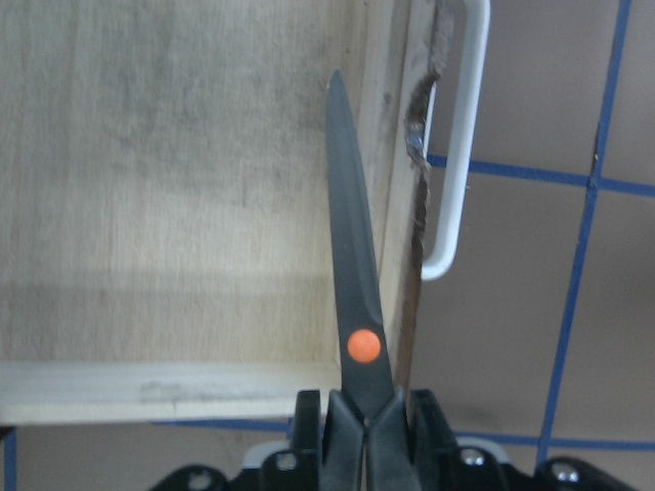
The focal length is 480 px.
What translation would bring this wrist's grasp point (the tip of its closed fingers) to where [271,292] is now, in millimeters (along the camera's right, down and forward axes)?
(-47, -30, 131)

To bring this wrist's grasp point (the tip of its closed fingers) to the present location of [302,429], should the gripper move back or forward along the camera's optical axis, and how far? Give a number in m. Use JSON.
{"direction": "back", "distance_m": 0.029}

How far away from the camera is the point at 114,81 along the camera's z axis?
0.250 m

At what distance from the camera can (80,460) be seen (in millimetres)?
412

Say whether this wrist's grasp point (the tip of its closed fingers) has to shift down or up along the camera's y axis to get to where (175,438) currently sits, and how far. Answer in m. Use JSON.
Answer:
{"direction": "down", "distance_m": 0.110}

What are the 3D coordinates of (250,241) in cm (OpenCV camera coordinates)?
(-4.7, -0.3, 28.3)

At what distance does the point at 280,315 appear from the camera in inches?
11.65

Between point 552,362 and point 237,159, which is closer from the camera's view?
point 237,159

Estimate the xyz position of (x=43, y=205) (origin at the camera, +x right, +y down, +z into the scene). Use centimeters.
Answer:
(-15.2, -2.3, 25.2)

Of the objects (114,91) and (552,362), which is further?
(552,362)

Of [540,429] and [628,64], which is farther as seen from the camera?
[540,429]

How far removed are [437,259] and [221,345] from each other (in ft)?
0.458

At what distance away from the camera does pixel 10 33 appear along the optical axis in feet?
0.772

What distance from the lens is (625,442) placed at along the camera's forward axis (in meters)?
0.458

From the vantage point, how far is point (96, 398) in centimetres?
23.2

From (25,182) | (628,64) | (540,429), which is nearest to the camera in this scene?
(25,182)

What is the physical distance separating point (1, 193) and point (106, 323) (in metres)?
0.087

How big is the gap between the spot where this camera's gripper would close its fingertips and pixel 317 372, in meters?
0.133

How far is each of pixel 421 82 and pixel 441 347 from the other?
0.861ft

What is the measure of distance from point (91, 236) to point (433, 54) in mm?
202

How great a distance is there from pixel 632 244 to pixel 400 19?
0.316 m

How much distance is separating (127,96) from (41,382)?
0.155 metres

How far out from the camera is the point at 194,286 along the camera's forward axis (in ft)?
0.915

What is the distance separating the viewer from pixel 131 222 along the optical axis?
0.866ft

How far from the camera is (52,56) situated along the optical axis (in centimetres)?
24.1

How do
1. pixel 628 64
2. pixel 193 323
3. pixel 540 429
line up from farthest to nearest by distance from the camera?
1. pixel 540 429
2. pixel 628 64
3. pixel 193 323

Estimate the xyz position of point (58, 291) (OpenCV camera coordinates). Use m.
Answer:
(-0.149, 0.024, 0.261)
